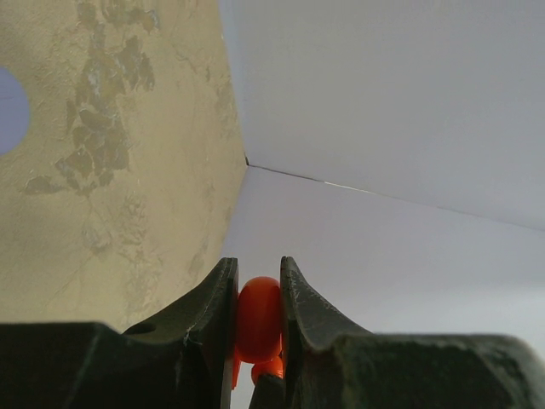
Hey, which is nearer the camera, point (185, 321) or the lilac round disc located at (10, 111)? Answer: point (185, 321)
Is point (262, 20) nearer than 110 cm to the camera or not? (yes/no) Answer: yes
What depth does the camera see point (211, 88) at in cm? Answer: ~49.5 cm
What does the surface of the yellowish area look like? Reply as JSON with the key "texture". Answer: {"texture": "patchy and worn"}
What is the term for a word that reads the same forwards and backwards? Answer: a palindrome
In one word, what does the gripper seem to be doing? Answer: holding
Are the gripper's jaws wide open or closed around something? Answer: closed around something
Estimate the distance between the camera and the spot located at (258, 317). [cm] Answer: ~12.9 cm
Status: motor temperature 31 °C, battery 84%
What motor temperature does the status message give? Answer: 31 °C
